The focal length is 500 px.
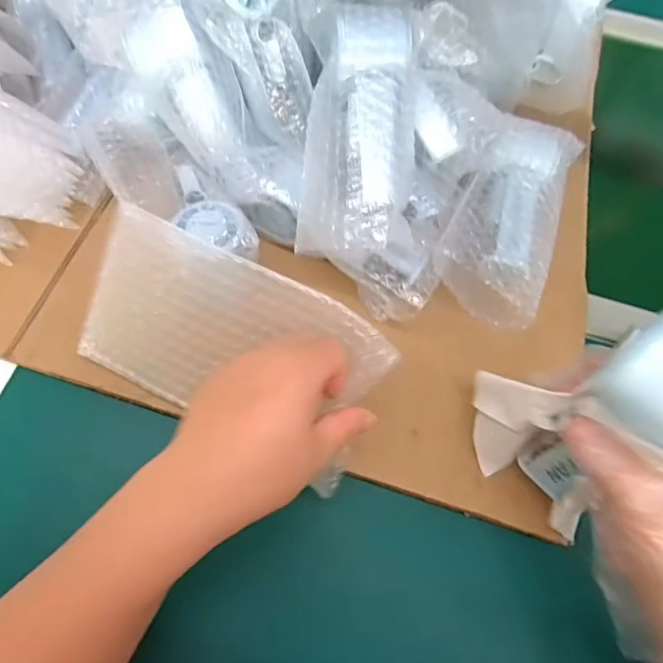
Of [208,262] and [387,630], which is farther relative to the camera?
[387,630]

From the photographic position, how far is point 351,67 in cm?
35.4

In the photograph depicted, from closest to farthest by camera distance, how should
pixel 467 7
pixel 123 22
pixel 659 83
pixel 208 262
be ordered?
1. pixel 208 262
2. pixel 123 22
3. pixel 467 7
4. pixel 659 83

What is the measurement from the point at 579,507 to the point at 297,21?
39.2 cm

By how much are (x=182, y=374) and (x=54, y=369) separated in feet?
0.376

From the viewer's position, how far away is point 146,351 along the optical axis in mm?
350

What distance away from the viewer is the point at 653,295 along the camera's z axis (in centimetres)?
150.7

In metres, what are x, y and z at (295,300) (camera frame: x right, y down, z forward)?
(-0.024, -0.020, 0.322)

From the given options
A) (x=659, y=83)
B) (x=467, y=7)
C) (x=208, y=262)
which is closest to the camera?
(x=208, y=262)

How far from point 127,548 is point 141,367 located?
5.75 inches

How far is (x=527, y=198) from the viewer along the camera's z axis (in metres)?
0.427

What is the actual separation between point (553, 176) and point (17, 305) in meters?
0.469

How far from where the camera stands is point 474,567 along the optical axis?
1.224 feet

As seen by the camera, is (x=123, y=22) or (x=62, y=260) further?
(x=62, y=260)

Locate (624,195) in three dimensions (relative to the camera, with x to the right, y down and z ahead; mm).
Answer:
(788, -368, 1398)

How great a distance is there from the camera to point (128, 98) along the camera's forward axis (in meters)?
0.419

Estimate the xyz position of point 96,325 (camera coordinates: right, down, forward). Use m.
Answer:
(-0.171, -0.005, 0.350)

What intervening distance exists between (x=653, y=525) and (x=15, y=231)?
488 millimetres

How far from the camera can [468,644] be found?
357 millimetres

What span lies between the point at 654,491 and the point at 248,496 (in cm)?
20.0

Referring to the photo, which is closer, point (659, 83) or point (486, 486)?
point (486, 486)

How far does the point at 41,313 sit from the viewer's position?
15.53 inches

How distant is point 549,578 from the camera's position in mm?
364
